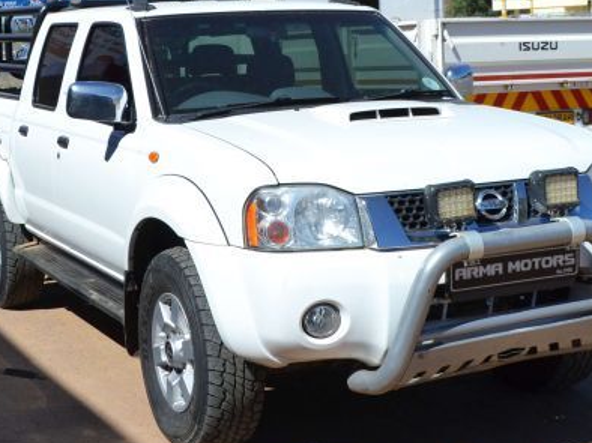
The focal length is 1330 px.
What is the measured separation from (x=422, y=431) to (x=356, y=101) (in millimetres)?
1583

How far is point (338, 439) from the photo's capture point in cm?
594

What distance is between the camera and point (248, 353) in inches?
202

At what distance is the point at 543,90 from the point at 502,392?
718 cm

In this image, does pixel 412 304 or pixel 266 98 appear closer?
pixel 412 304

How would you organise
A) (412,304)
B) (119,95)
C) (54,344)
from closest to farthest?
(412,304)
(119,95)
(54,344)

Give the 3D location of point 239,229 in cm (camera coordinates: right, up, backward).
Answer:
(-22, -3, -515)

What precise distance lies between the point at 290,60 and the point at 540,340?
2.13 m

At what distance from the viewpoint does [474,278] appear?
5.08 meters

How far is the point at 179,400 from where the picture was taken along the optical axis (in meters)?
5.72

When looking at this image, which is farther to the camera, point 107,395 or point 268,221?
point 107,395

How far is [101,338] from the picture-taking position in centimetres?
786

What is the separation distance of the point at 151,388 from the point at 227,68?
159cm

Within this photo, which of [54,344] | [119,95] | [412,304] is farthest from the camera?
[54,344]

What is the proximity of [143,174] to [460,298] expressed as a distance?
64.7 inches

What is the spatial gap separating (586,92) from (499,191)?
8.58 meters

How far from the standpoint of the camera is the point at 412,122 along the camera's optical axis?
19.1 ft

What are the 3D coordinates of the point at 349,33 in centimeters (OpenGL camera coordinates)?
(28, 98, -691)

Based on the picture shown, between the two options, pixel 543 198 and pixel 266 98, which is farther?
pixel 266 98

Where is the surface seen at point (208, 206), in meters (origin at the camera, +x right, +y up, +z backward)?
(-0.35, 0.06, -5.37)

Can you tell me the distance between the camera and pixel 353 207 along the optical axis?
16.6 ft

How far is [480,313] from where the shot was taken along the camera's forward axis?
5242 millimetres

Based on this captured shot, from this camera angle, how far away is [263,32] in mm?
6661
